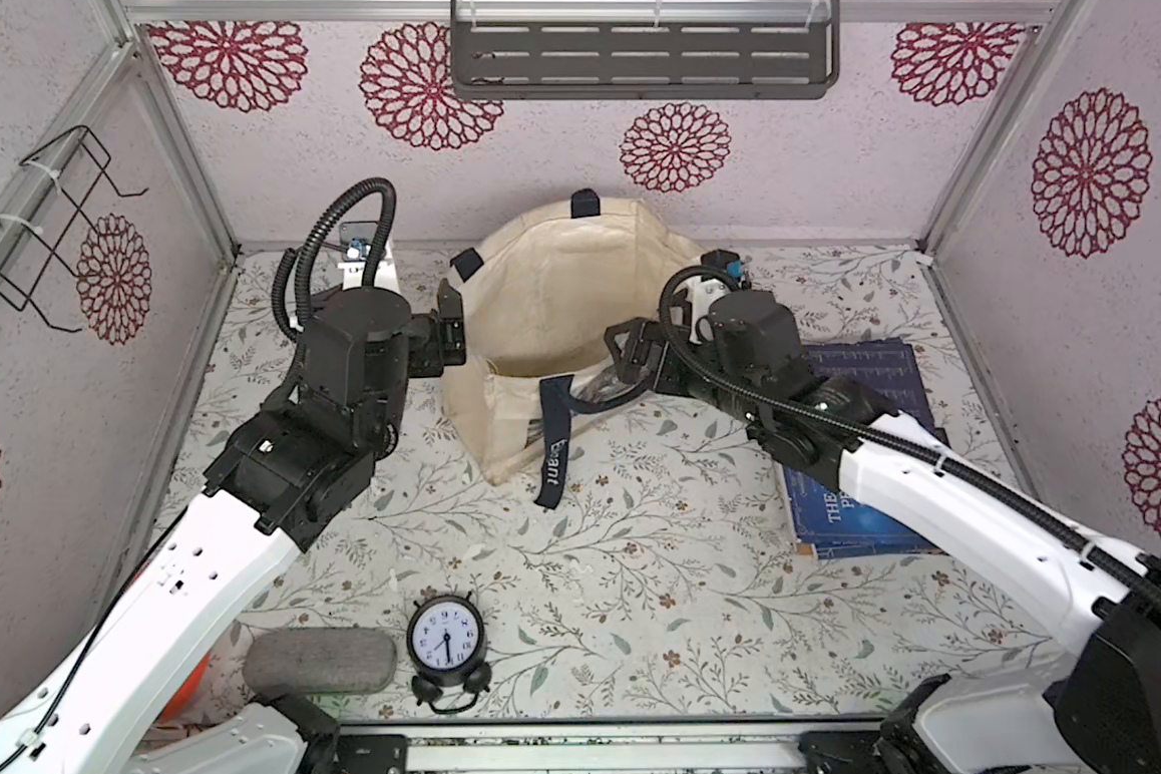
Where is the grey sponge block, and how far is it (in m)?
(332, 662), 0.792 m
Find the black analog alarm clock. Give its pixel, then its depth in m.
(445, 633), 0.817 m
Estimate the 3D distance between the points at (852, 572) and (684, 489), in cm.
21.8
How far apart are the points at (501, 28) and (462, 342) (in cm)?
49.8
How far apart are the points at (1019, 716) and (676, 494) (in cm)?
45.7
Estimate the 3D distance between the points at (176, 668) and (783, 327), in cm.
47.1
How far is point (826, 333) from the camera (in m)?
1.13
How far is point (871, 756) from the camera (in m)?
0.76
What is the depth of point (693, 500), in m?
0.95
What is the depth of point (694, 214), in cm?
125.3
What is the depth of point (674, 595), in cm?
87.6
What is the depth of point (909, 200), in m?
1.22
